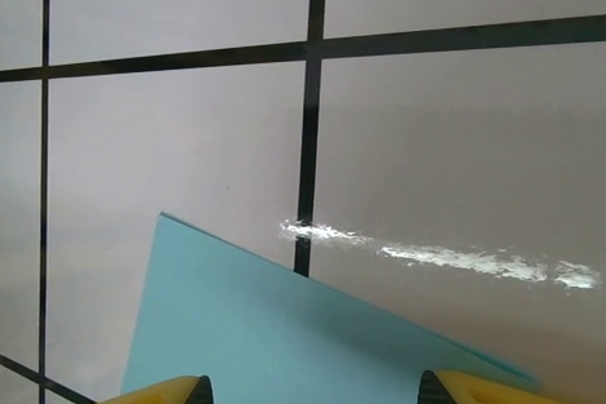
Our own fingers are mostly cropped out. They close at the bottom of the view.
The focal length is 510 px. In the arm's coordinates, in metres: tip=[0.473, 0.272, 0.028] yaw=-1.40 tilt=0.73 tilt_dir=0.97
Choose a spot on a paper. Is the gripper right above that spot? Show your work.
Paper: pixel (319, 376)
Spot straight below the gripper: (348, 381)
Offset right in the image ≈ -0.007 m
Offset up in the image ≈ 0.000 m
Image right, in the arm's axes = (cos(yaw), sin(yaw)) = (cos(-1.40), sin(-1.40)) = (0.170, -0.985)
Image up, in the arm's axes = (-sin(yaw), cos(yaw)) = (0.985, 0.170)
Move = offset right · image right + offset up · image up = -0.007 · (0.170, -0.985) + 0.000 · (0.985, 0.170) = (-0.001, 0.007) m
Target = tip + move = (0.473, 0.272) + (-0.001, 0.007) = (0.472, 0.279) m
Distance to move = √((-0.001)² + 0.007²) = 0.007 m
Lined up (within 0.02 m)? 0.007 < 0.02, so yes
